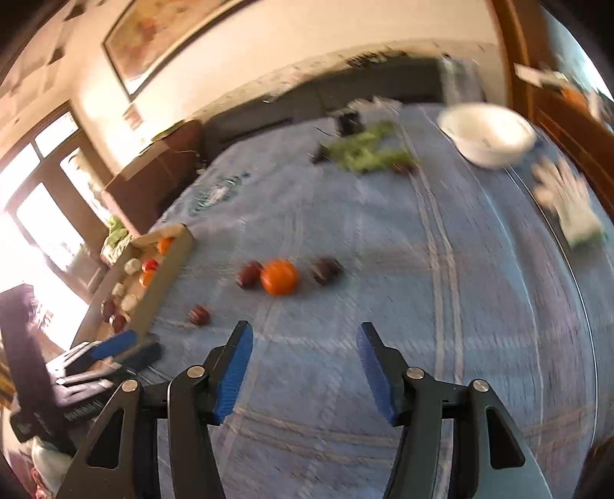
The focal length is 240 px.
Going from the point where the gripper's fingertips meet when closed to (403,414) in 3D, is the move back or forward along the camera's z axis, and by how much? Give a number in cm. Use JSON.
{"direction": "back", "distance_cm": 7.1}

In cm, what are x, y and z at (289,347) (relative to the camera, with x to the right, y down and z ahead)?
(-1.1, 6.6, 18.1)

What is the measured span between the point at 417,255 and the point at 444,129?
0.687ft

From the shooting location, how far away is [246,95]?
1.346 m

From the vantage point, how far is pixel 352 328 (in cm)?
17.3

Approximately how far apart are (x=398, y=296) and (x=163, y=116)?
248.1cm

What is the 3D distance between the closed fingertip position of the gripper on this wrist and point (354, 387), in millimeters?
58

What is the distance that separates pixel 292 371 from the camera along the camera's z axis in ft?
0.543

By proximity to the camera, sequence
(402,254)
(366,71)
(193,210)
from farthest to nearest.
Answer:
(366,71) > (193,210) > (402,254)

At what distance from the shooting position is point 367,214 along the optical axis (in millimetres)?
244

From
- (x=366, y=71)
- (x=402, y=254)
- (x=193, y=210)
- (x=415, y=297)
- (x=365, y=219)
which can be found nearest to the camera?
(x=415, y=297)

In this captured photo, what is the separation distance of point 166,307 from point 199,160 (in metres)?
1.647

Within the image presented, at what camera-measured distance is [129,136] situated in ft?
6.195

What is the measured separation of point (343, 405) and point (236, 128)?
5.395 ft

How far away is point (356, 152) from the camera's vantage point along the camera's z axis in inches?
13.46

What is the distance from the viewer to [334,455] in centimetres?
11.3

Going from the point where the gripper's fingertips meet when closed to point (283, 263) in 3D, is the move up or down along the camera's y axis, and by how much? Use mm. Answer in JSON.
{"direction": "up", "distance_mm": 38}

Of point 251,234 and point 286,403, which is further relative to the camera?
point 251,234

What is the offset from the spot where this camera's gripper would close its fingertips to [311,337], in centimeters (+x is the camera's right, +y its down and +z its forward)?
(0.5, 2.1, 5.1)

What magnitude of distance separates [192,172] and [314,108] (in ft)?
3.350

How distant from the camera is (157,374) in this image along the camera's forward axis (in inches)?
8.00

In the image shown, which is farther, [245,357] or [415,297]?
[415,297]

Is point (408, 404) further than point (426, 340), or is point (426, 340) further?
point (426, 340)

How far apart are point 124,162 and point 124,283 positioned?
3.118 m

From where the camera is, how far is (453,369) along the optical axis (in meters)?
0.123

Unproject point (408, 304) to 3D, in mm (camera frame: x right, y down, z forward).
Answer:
(81, 30, 168)

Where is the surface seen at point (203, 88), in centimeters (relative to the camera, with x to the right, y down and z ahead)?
(-78.8, -139.3, 134.2)
